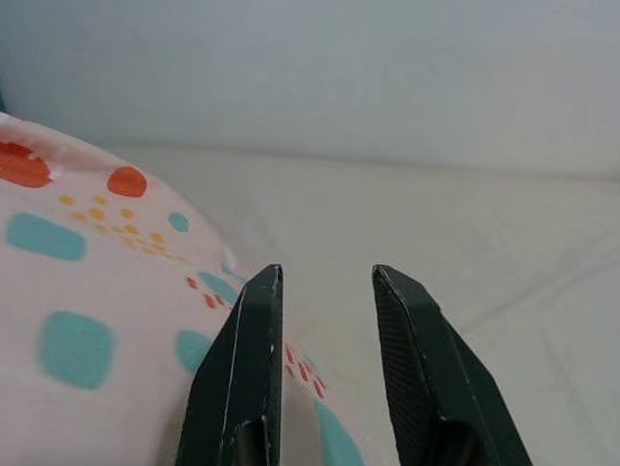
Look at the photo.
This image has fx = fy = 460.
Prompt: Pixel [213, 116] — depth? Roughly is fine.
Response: The distance between the lens and pixel [213, 116] is 86 centimetres.

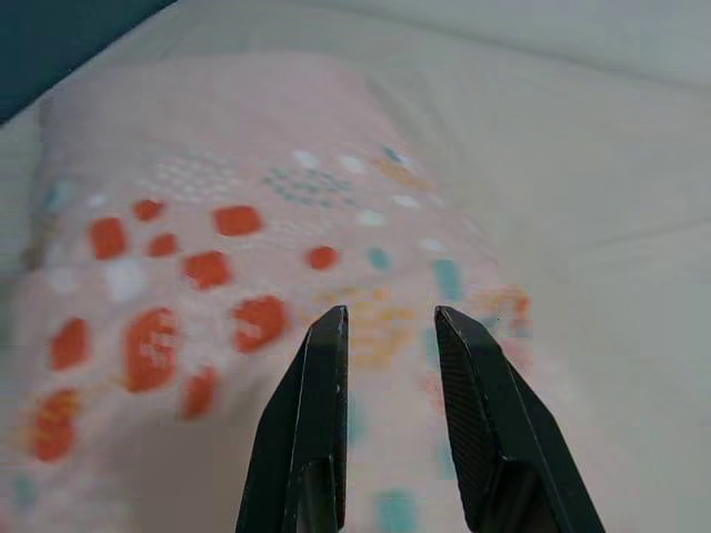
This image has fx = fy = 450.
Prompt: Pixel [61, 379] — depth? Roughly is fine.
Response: The distance between the lens and pixel [61, 379] is 24 centimetres.

